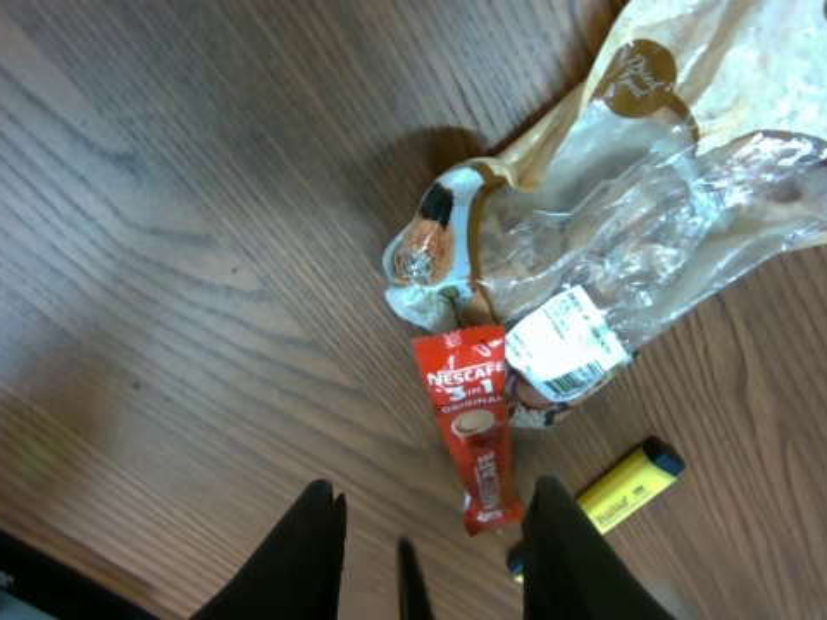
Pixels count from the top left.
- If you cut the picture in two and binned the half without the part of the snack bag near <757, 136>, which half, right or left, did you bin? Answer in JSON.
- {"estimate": "left"}
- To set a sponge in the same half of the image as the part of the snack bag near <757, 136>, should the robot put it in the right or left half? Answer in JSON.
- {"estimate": "right"}
